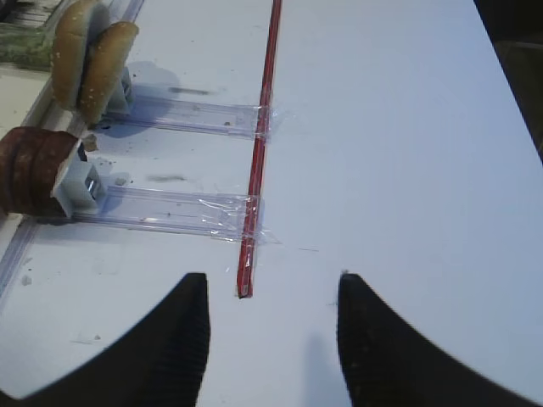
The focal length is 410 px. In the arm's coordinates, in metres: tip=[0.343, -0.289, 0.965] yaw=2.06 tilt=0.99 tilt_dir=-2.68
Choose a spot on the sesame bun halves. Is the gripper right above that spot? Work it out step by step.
Sesame bun halves: pixel (92, 52)
Spot straight below the gripper: (258, 385)
Gap right in the image ≈ -0.133 m
Gap up in the image ≈ 0.219 m
Image right, in the arm's axes = (cos(yaw), sin(yaw)) = (cos(2.06), sin(2.06)) = (-0.470, 0.883)
Image up, in the arm's axes = (-sin(yaw), cos(yaw)) = (-0.883, -0.470)
Move = gap right * image right + gap up * image up = -0.133 * (-0.470, 0.883) + 0.219 * (-0.883, -0.470) = (-0.131, -0.220) m
New position = tip + move = (0.343, -0.289) + (-0.131, -0.220) = (0.212, -0.509) m
Length of the move = sqrt((-0.131)^2 + (-0.220)^2) = 0.256 m
Lined up (within 0.02 m)? 0.256 >= 0.02, so no
